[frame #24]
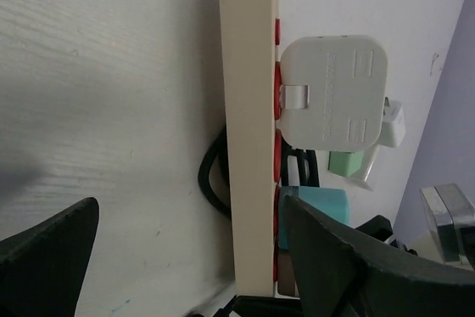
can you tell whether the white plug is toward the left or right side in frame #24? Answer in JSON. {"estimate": "right"}
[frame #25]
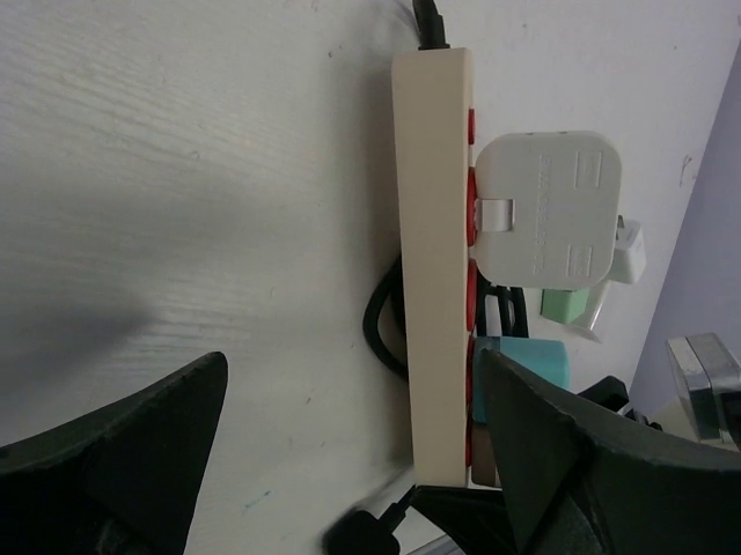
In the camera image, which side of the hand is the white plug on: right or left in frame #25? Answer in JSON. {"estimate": "right"}
